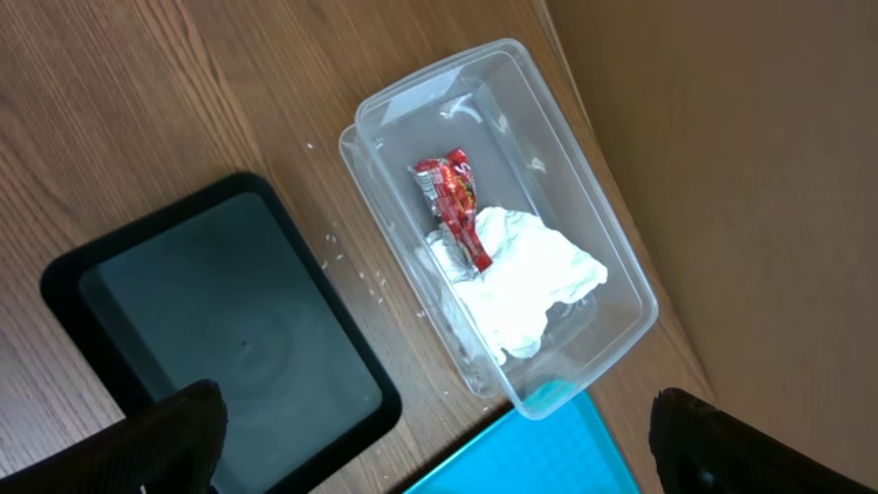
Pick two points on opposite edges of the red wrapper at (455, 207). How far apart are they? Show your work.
Real span ≈ 12.4 cm
Endpoints: (438, 158), (477, 268)
Span in the image = √((477 − 438)² + (268 − 158)²) = 117 px
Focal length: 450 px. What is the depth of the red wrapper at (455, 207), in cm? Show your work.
Distance from the camera = focal length × real span / span in the image = 450 × 12.4 / 117 = 47.7 cm
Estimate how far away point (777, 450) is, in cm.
6.6
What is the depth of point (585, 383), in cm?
41.6
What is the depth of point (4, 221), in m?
0.36
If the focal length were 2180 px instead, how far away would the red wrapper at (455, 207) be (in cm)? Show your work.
Distance from the camera = focal length × real span / span in the image = 2180 × 12.4 / 117 = 231.0 cm
